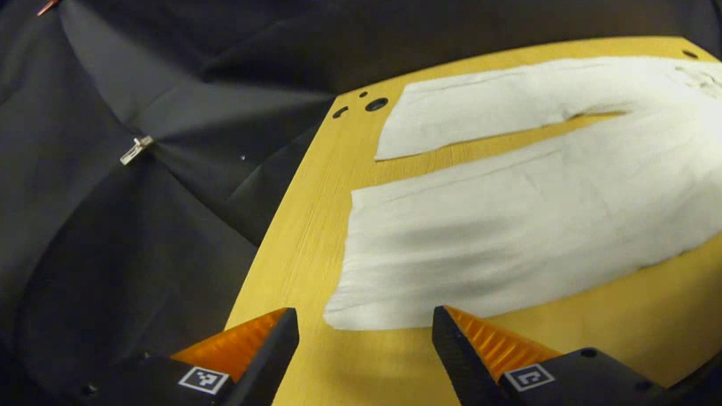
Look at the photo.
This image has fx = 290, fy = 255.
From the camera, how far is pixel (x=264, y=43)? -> 52.6 cm
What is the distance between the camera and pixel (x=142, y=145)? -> 58.1 cm
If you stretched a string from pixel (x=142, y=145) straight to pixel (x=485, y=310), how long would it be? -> 83.0 cm
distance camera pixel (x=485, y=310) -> 20.8 cm
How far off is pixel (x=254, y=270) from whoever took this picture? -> 37.1 cm
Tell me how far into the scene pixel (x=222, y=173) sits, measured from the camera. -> 74.0 cm
